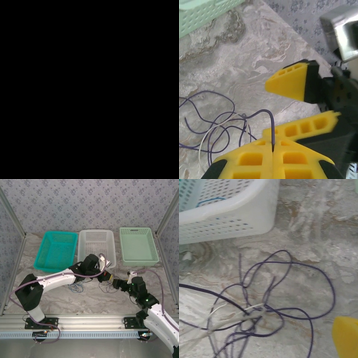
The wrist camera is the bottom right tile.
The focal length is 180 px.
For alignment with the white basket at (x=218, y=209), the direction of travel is left.
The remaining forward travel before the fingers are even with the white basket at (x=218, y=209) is 95 millimeters.
